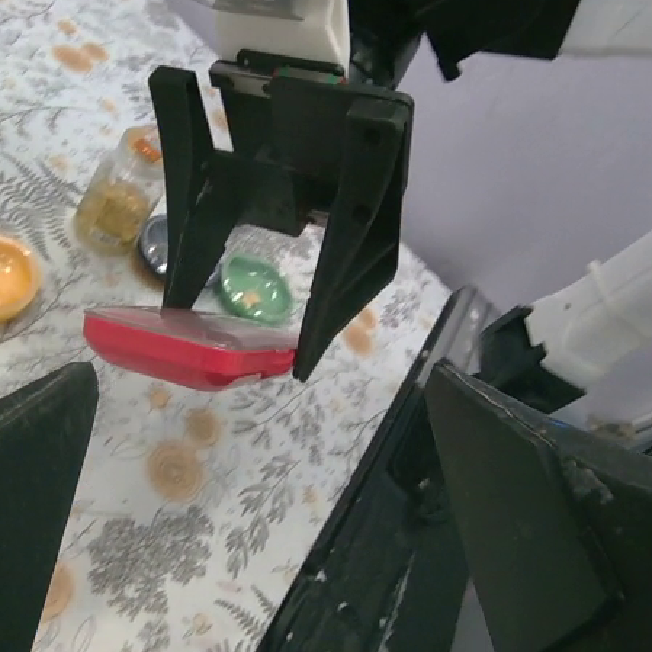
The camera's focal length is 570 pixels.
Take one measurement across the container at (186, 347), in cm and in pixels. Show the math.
True size ~ 8.8 cm
Opposite edges: (84, 336), (294, 362)
Apparent size = sqrt((294 - 84)**2 + (362 - 336)**2) = 212 px
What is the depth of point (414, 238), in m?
0.790
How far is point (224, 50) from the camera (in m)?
0.247
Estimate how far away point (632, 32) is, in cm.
27.0
